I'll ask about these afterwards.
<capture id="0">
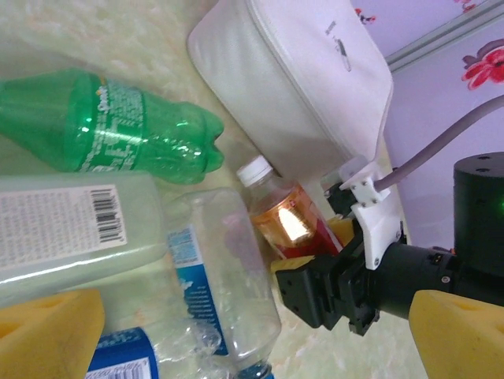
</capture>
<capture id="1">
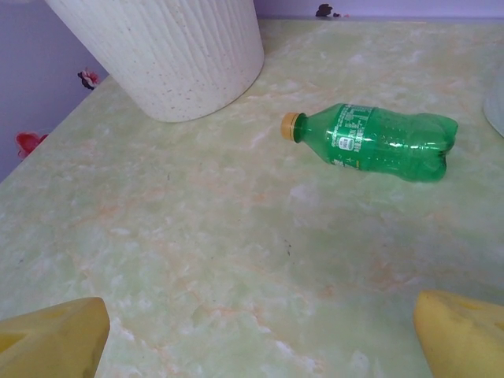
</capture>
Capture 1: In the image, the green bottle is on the right.
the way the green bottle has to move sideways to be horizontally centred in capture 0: right.
